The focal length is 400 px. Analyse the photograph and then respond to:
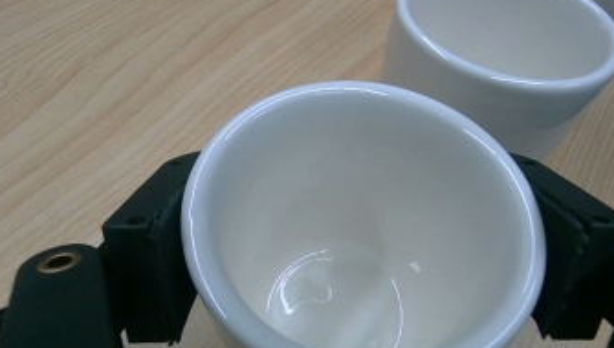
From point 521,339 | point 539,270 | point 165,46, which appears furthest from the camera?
point 165,46

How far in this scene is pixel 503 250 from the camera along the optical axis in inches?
3.16

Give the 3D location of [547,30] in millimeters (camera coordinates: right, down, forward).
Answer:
(77, -46, 126)

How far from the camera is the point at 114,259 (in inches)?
2.90

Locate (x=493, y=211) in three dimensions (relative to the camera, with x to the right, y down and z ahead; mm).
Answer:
(41, 8, 84)

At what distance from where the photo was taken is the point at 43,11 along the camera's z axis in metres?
0.226

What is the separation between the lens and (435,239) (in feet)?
0.326

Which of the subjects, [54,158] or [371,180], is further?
[54,158]

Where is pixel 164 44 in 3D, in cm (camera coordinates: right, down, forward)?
(-7.4, -6.7, 21.2)

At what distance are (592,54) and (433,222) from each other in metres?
0.069

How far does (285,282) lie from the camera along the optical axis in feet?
0.383

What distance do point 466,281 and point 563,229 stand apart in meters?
0.024

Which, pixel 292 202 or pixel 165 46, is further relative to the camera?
pixel 165 46

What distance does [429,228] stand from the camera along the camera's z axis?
10.0 centimetres

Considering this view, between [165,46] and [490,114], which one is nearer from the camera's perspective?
[490,114]

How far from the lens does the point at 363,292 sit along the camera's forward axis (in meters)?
0.113

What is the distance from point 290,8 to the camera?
240mm

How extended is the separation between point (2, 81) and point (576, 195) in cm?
23.0

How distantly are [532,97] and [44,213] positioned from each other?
162 millimetres

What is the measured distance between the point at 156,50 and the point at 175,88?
33mm

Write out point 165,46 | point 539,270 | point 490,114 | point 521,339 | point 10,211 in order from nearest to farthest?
point 539,270 < point 490,114 < point 521,339 < point 10,211 < point 165,46

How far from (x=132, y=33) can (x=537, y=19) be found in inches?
7.52

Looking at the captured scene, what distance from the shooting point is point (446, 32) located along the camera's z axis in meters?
0.136
